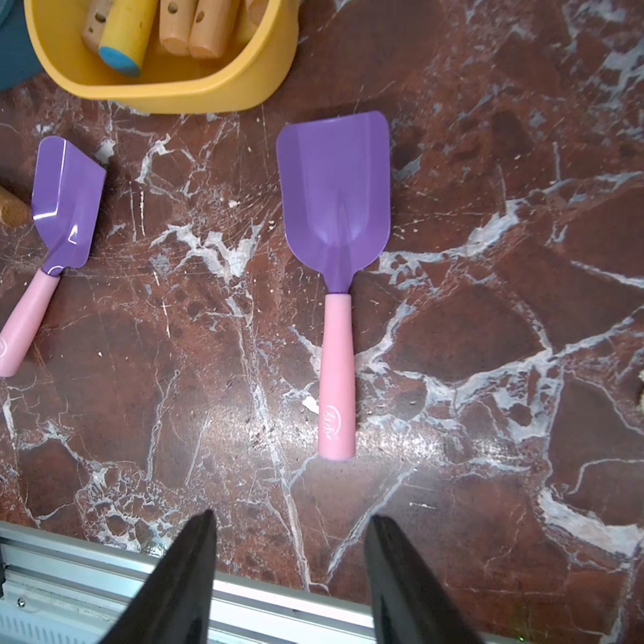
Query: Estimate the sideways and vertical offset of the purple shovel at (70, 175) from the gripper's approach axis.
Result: Left 176mm, up 58mm.
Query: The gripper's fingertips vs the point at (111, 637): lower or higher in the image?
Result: Higher.
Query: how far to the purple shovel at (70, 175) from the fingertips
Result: 304mm.
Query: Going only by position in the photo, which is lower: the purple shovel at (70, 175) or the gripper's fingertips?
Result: The gripper's fingertips.
